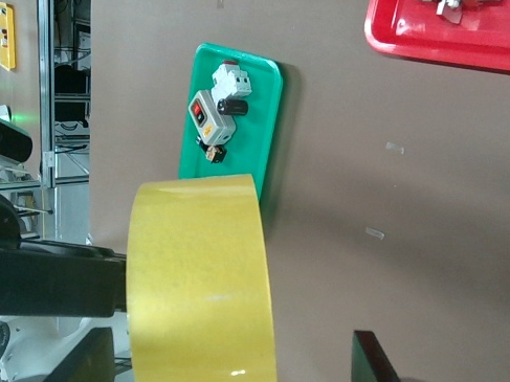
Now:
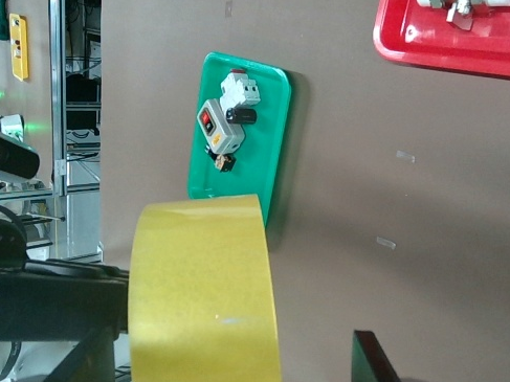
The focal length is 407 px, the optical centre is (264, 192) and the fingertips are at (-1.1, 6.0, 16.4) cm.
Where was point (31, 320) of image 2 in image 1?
[28, 296]
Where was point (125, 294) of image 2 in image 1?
[121, 270]
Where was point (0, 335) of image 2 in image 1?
out of view
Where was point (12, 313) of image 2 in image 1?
[8, 288]
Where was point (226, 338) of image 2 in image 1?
[222, 307]
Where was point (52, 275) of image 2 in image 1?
[48, 253]
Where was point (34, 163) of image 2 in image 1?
[26, 147]
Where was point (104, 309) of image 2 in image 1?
[99, 286]
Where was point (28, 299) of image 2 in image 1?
[25, 275]
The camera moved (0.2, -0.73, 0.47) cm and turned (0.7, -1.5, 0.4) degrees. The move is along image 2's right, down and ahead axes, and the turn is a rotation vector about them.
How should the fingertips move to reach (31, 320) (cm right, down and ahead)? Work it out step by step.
Same point in image 1: (28, 296)
Lens distortion: small
With the camera's turn undone = (28, 296) rotated by (-0.7, 1.5, -0.4) degrees = (42, 301)
Disparity in y = 301 − 320 = -19 px
Pixels from centre = 301 − 192 = 109 px
Depth = (focal length × move down − pixels from centre × move ahead) / disparity = (407 × (-0.73) − 109 × 0.47) / (-19) = (-297.11 − 51.23) / (-19) = -348.34 / (-19) = 18.3 cm
Right of the camera ≈ -10.6 cm
Down from the camera ≈ 5.9 cm
Offset = (right, down, depth) − fingertips = (-10.6, 5.9, 18.3) − (-1.1, 6.0, 16.4) = (-9.5, -0.1, 1.9) cm
Between the fingers? no
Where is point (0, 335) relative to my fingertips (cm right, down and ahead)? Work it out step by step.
Same point in image 1: out of view, so can't triangulate
Estimated depth ≈ 17.1 cm
Right of the camera ≈ -11.3 cm
Down from the camera ≈ 6.1 cm
Offset = (right, down, depth) − fingertips = (-11.3, 6.1, 17.1) − (-1.1, 6.0, 16.4) = (-10.2, 0.1, 0.7) cm
Between the fingers? no
